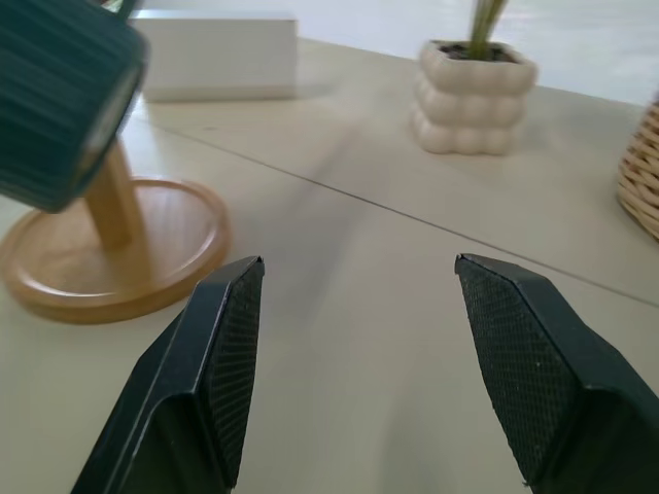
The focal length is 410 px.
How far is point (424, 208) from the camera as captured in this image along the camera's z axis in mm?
293

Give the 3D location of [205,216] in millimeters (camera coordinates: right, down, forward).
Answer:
(-75, -19, 256)

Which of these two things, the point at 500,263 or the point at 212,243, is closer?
the point at 500,263

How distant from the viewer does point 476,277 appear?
3.58 inches

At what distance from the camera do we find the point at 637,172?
294 millimetres

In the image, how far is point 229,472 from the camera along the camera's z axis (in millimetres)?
67

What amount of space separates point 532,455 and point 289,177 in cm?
27.7

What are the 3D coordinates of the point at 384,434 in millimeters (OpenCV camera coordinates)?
(20, 61, 131)

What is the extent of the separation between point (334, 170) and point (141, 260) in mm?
169

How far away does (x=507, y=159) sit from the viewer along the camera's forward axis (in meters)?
0.36

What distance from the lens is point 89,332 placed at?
7.73 inches

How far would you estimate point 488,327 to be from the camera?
0.08m

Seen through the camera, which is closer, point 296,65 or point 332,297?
point 332,297

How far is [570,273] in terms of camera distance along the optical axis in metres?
0.24

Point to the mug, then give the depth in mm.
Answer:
(63, 104), 119 mm

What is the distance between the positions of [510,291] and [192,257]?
18.6 centimetres

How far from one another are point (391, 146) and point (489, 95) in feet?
0.30
